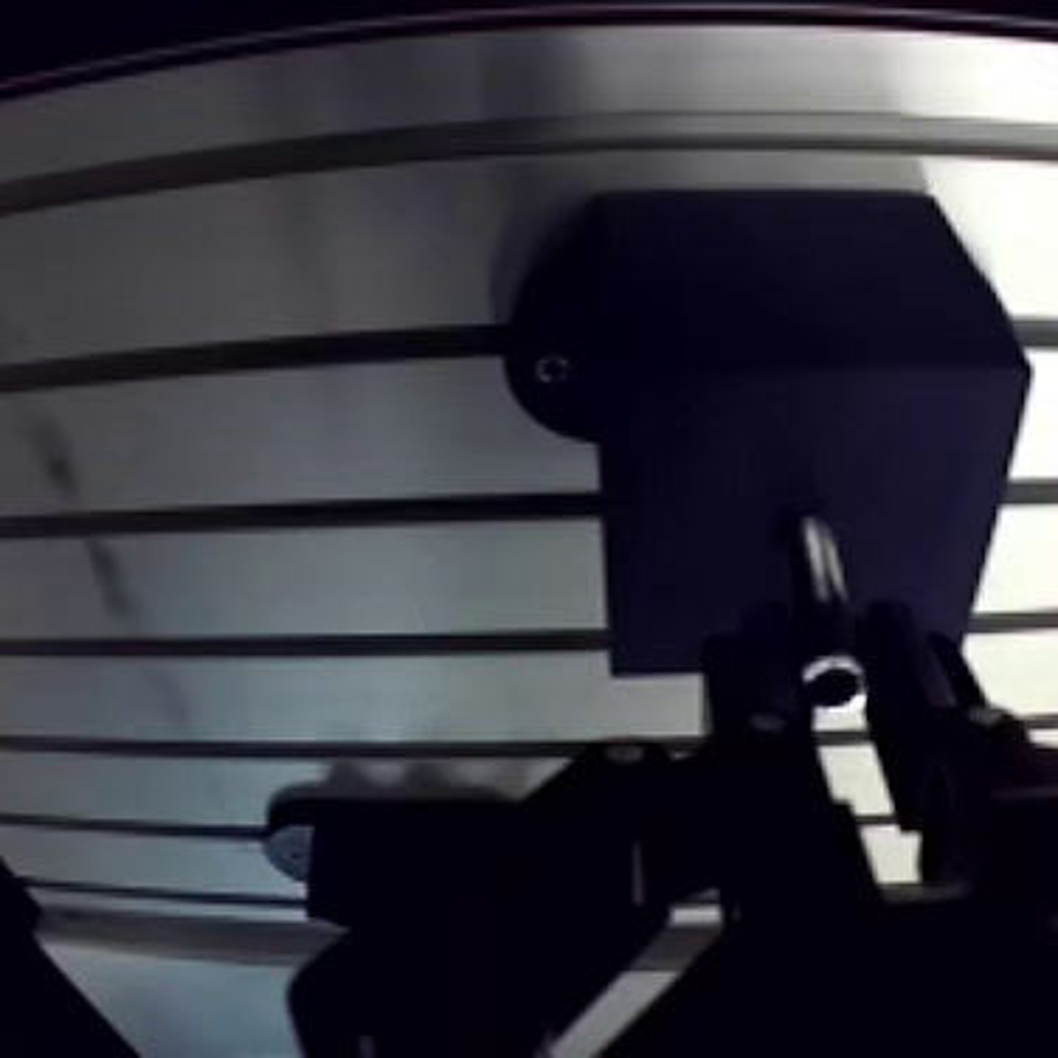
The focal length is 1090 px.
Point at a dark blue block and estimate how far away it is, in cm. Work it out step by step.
Position in the image: (786, 339)
Edge pixels: (592, 441), (1029, 378)
Apparent size = √((1029 − 592)² + (441 − 378)²) = 442 px
Physical size ≈ 7.6 cm
Depth = focal length × physical size ÷ apparent size = 1090 × 7.6 ÷ 442 = 18.7 cm
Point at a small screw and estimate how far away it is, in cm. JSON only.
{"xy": [550, 367], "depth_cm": 24.1}
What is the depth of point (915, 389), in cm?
17.6
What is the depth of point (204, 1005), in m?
0.45
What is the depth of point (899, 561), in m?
0.20
